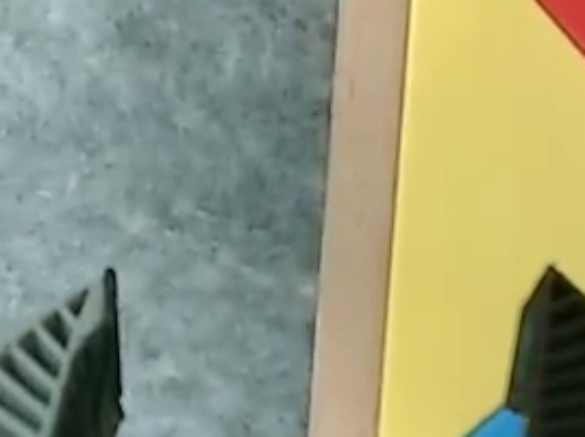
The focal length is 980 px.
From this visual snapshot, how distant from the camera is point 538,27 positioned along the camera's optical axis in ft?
0.470

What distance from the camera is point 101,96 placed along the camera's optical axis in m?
0.148

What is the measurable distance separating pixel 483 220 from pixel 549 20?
0.100ft

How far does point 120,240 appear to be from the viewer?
0.492 ft

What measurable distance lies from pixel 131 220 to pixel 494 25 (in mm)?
61

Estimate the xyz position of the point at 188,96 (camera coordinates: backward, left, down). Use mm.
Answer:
(-148, 16, -19)

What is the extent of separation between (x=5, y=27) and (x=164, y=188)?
35mm

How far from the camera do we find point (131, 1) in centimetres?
14.7

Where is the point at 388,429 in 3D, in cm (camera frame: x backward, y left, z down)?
(-14.6, -1.4, 3.1)

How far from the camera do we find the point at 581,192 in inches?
5.67

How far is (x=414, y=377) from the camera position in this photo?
0.145m

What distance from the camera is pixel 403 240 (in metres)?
0.143

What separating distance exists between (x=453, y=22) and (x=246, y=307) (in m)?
0.052

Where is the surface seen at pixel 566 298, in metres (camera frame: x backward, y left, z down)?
(-0.120, -0.032, 0.009)

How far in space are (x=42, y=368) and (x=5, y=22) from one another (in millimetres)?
64

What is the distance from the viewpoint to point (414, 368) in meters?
0.145

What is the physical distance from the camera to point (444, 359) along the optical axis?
0.476ft
